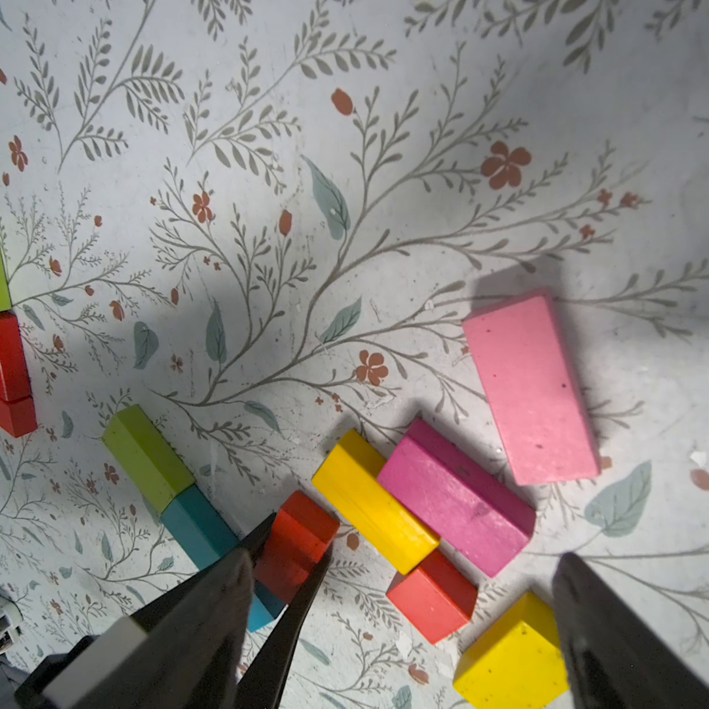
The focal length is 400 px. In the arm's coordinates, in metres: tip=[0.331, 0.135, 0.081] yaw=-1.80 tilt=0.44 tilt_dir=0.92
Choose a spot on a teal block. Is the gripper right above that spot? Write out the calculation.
Teal block: at (197, 528)
Where the gripper would land: (481, 431)
Offset right in the picture: about -0.163 m
Offset up in the picture: about -0.088 m
Picture right, in the arm's axes = (cos(yaw), sin(yaw)) = (cos(-1.80), sin(-1.80)) = (-0.227, -0.974)
Picture up, in the arm's axes = (-sin(yaw), cos(yaw)) = (0.974, -0.227)
Move = offset right * picture right + offset up * picture up = -0.163 * (-0.227, -0.974) + (-0.088) * (0.974, -0.227) = (-0.049, 0.179) m
New position = tip + move = (0.331, 0.135) + (-0.049, 0.179) = (0.282, 0.314) m
Length of the move = sqrt((-0.049)^2 + 0.179^2) = 0.186 m
Lined up (within 0.02 m)? 0.186 >= 0.02, so no
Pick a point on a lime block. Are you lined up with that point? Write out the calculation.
Lime block: at (141, 454)
Where the gripper would land: (481, 431)
Offset right in the picture: about -0.200 m
Offset up in the picture: about -0.050 m
Picture right, in the arm's axes = (cos(yaw), sin(yaw)) = (cos(-1.80), sin(-1.80)) = (-0.227, -0.974)
Picture up, in the arm's axes = (-sin(yaw), cos(yaw)) = (0.974, -0.227)
Move = offset right * picture right + offset up * picture up = -0.200 * (-0.227, -0.974) + (-0.050) * (0.974, -0.227) = (-0.003, 0.206) m
New position = tip + move = (0.331, 0.135) + (-0.003, 0.206) = (0.328, 0.341) m
Length of the move = sqrt((-0.003)^2 + 0.206^2) = 0.206 m
Lined up (within 0.02 m)? 0.206 >= 0.02, so no
